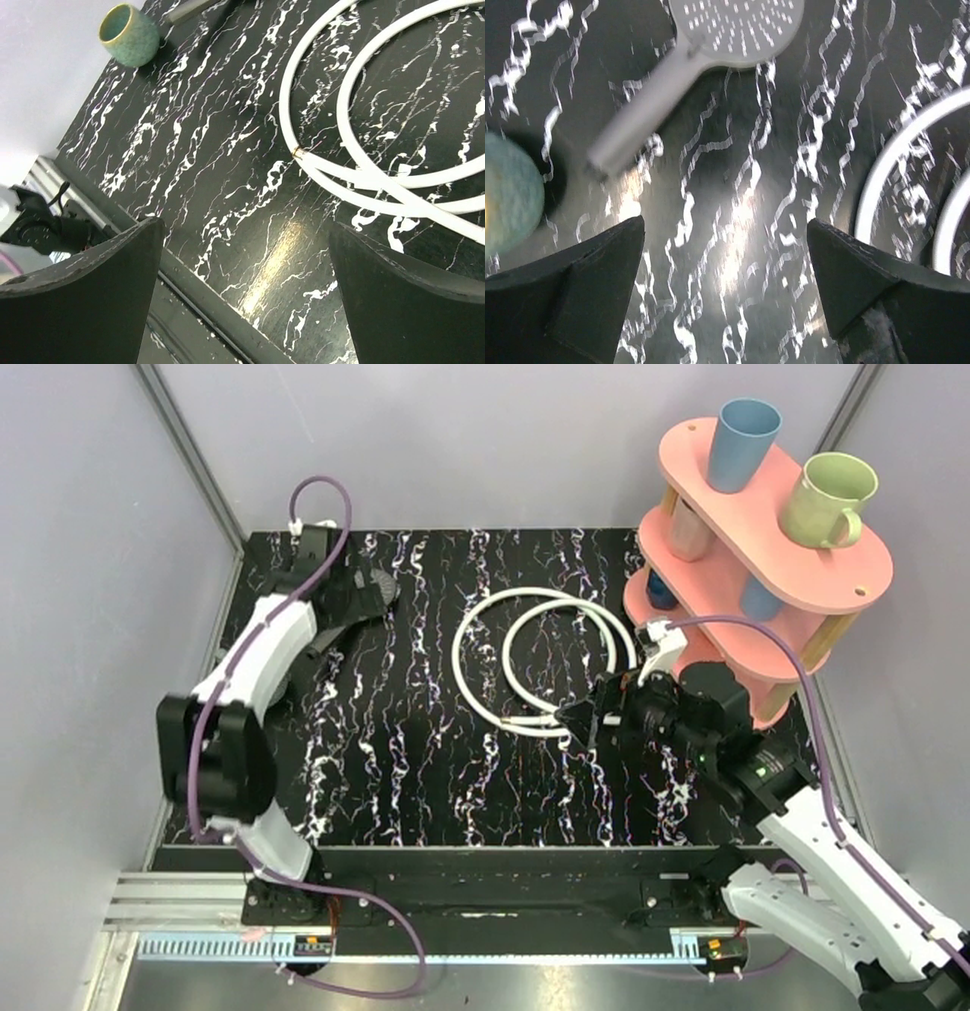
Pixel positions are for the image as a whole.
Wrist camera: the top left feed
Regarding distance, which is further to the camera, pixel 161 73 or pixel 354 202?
pixel 161 73

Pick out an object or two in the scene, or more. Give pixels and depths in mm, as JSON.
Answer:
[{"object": "green cup", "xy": [130, 34], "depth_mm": 552}, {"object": "hose", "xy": [284, 91], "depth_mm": 433}]

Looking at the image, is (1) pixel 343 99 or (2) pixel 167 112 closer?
(1) pixel 343 99

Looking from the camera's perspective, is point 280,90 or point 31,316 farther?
point 280,90

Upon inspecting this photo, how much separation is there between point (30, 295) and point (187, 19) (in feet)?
2.051

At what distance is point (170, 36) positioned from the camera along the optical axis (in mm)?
616

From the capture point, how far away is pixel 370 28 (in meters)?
0.412

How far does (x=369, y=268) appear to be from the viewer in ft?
0.301

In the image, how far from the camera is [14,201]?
0.422 metres

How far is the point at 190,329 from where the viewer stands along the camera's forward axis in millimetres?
406

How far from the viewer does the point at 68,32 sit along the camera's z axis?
25.43 inches

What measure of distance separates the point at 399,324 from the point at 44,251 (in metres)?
0.521

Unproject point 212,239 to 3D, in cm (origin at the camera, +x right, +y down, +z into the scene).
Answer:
(-4.8, 7.8, 43.2)

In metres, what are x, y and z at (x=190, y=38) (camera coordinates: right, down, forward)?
(-0.109, -0.289, 0.584)

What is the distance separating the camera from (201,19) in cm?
58.5

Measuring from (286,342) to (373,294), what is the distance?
30.0cm

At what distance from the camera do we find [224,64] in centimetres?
52.1

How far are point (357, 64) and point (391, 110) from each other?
7.7 centimetres
